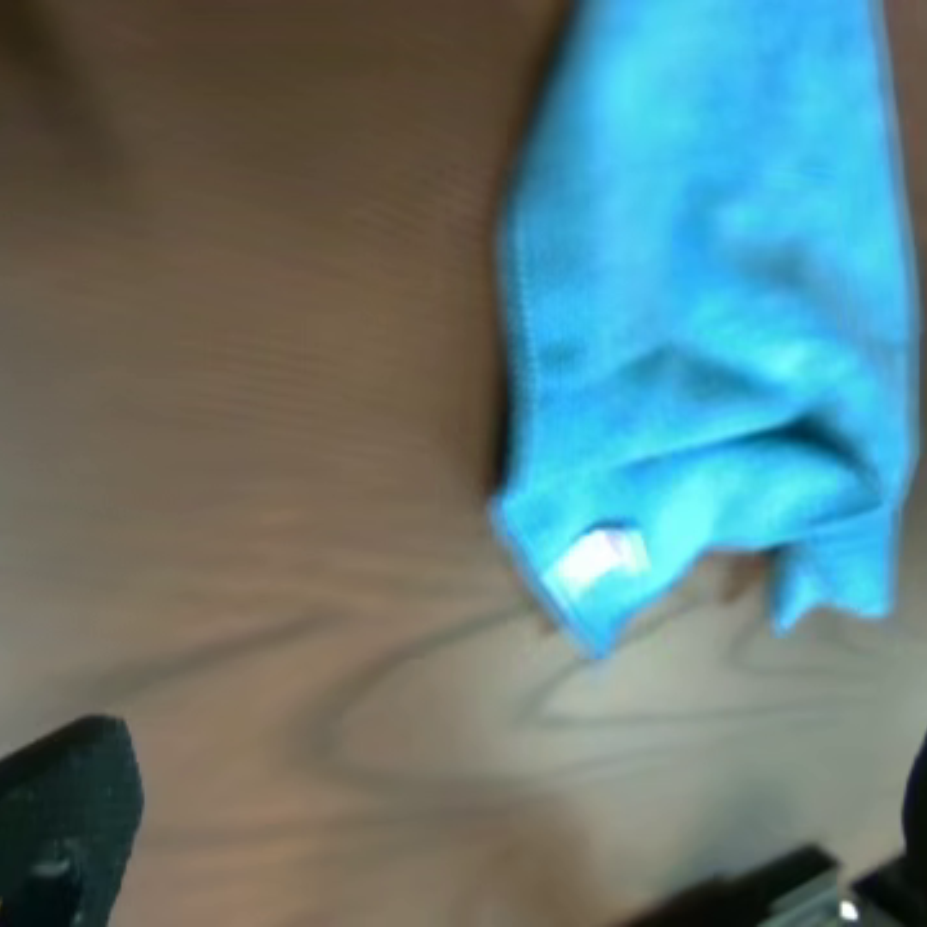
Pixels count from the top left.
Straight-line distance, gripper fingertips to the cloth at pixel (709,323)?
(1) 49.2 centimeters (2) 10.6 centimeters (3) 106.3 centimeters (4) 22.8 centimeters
(4)

